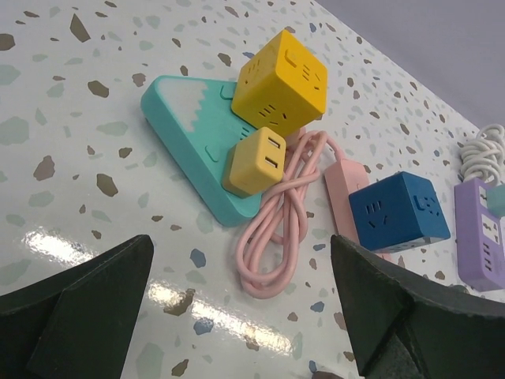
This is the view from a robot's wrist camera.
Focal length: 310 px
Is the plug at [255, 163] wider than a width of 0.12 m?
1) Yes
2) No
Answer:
2
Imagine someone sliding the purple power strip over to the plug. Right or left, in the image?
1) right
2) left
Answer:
2
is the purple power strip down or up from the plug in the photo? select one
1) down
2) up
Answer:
1
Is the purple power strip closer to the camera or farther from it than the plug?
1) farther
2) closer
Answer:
1
